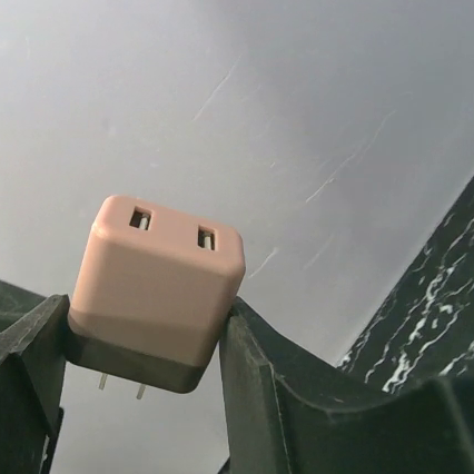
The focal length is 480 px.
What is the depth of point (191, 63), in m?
0.588
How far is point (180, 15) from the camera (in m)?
0.572
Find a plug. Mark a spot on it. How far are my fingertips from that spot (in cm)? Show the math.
Where the fingertips would meet: at (143, 306), depth ≈ 14.9 cm
Plug: at (163, 267), depth ≈ 11.9 cm
Forward = object depth - fingertip depth = 11.9 - 14.9 = -3.0 cm
Right of the fingertips ≈ 0.6 cm
Down from the fingertips ≈ -1.3 cm
Total distance = √(forward² + right² + down²) = √((-3.0)² + 0.6² + (-1.3)²) = 3.3 cm
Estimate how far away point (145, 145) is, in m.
0.610
